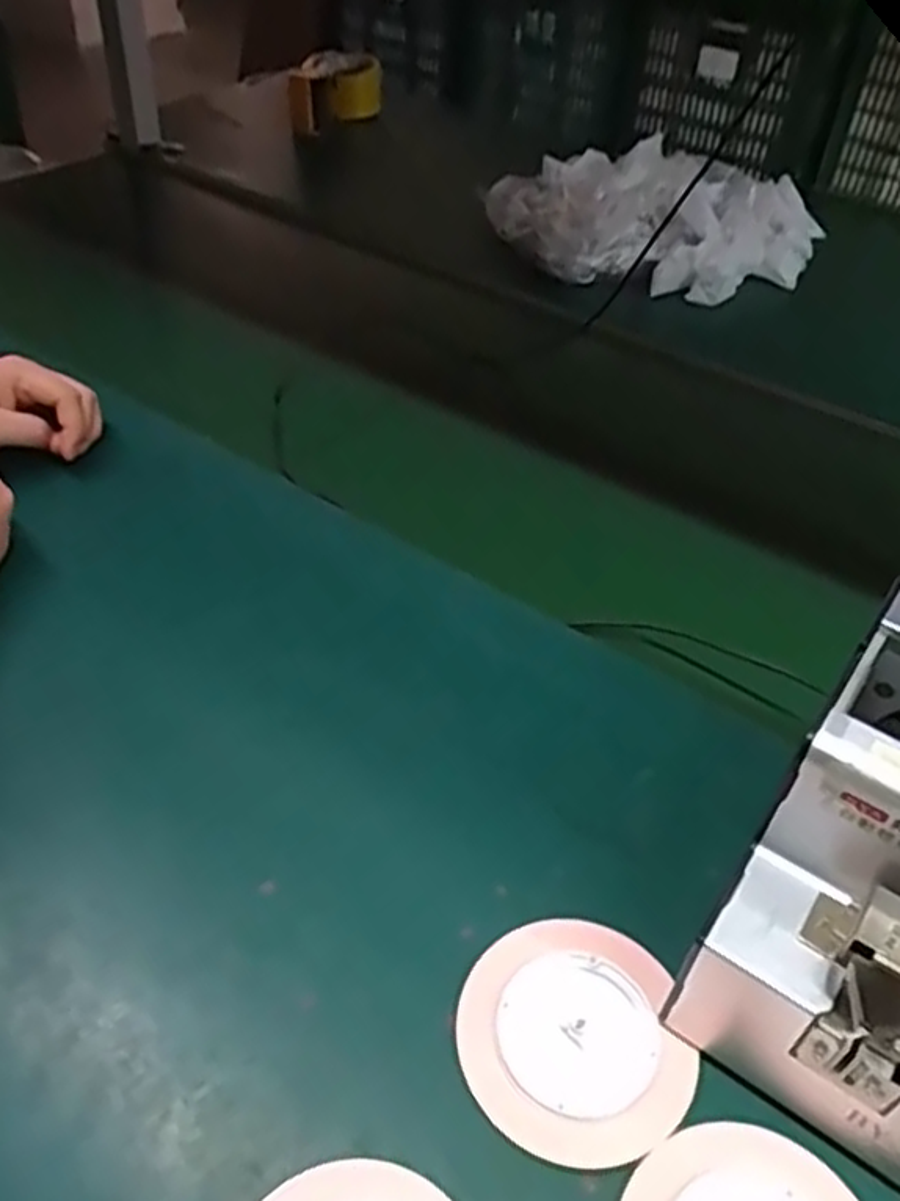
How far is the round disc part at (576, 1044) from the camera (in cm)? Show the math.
Endpoints: (576, 919), (576, 1170)
True size ≈ 10.9 cm
Size in the image = 1170 − 919 = 251 px
Focal length ≈ 940 px
Distance from the camera = focal length × true size / size in the image = 940 × 10.9 / 251 = 40.8 cm
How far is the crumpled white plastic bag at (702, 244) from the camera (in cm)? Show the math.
Endpoints: (498, 179), (825, 237)
True size ≈ 35.9 cm
Size in the image = √((825 − 498)² + (237 − 179)²) = 332 px
Distance from the camera = focal length × true size / size in the image = 940 × 35.9 / 332 = 101.6 cm
